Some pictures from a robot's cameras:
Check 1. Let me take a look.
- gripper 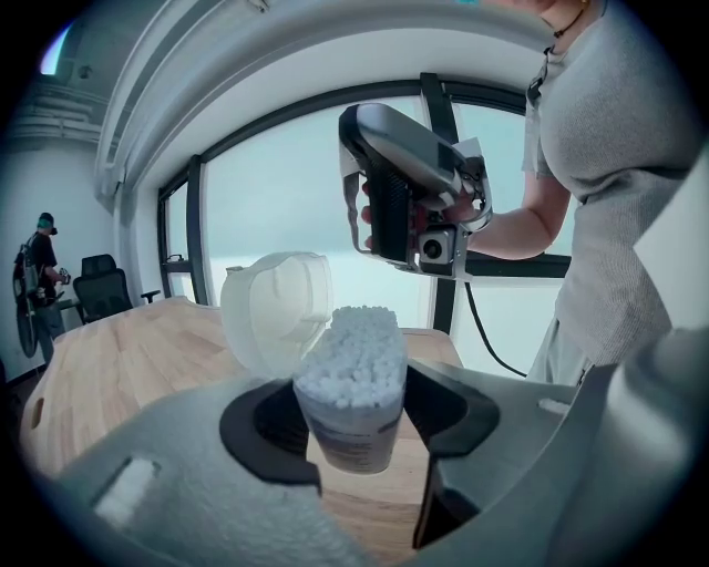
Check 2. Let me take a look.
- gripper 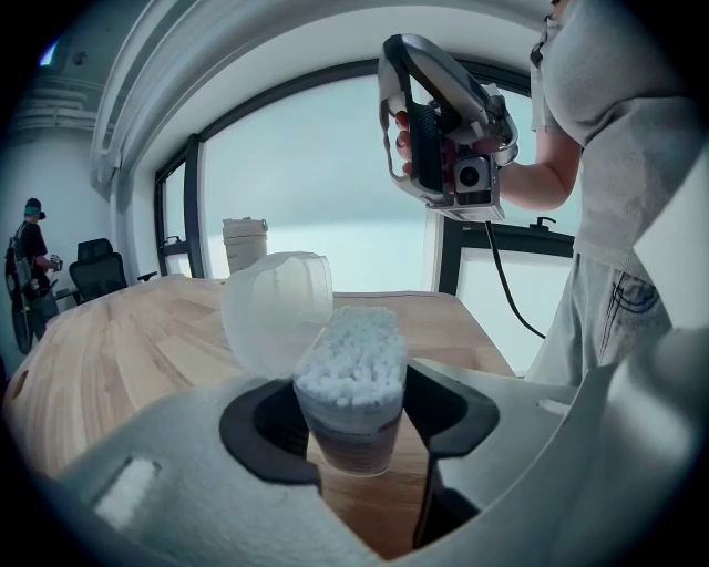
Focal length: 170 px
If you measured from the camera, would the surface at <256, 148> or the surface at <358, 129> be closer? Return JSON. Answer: {"estimate": "surface at <358, 129>"}
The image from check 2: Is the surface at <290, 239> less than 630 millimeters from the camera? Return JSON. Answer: {"estimate": false}
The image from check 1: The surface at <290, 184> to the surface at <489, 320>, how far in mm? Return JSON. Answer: {"estimate_mm": 1236}
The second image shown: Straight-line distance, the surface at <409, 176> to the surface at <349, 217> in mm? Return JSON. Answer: {"estimate_mm": 653}
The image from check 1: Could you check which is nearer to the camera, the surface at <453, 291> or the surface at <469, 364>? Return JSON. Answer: {"estimate": "surface at <453, 291>"}
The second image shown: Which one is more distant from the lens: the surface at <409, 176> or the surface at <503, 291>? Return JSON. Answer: {"estimate": "surface at <503, 291>"}
